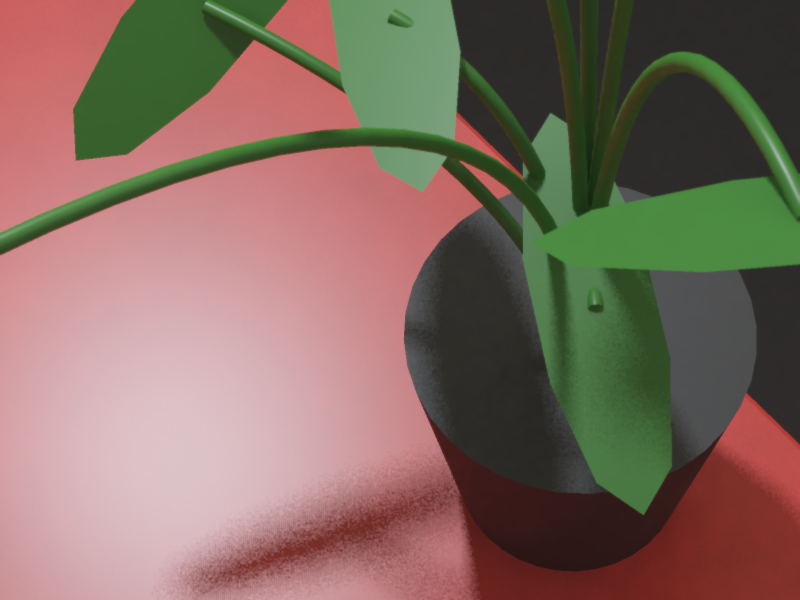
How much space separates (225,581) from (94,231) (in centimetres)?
12.5

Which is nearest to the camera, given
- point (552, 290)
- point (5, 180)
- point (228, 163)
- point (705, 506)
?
point (228, 163)

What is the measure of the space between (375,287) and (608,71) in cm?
22.5

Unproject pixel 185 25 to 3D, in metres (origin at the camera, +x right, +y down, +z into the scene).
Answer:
(-0.055, -0.070, 0.692)

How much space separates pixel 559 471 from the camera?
27.77 inches

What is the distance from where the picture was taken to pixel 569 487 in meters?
0.703

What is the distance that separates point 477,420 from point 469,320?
0.030 metres

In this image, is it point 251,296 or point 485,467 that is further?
point 251,296

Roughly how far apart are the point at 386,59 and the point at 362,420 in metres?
0.186

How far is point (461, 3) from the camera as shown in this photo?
76.74 inches

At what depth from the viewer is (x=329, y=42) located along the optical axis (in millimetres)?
873

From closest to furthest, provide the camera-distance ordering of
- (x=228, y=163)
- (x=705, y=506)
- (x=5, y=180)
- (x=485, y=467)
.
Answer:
(x=228, y=163), (x=485, y=467), (x=705, y=506), (x=5, y=180)

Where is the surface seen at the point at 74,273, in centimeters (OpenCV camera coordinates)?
(-10.0, -0.8, 83.4)

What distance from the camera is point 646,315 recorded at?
2.148ft

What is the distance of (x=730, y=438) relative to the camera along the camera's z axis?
0.802 m

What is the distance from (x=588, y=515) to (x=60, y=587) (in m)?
0.162

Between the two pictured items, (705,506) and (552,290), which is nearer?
(552,290)

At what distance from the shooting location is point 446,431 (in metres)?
0.712

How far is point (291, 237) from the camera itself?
0.839 m

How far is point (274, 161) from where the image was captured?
0.852 m

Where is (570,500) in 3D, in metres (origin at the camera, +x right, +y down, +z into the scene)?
(0.045, 0.052, 0.710)

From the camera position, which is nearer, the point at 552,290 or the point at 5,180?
the point at 552,290

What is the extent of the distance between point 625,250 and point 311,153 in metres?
0.369
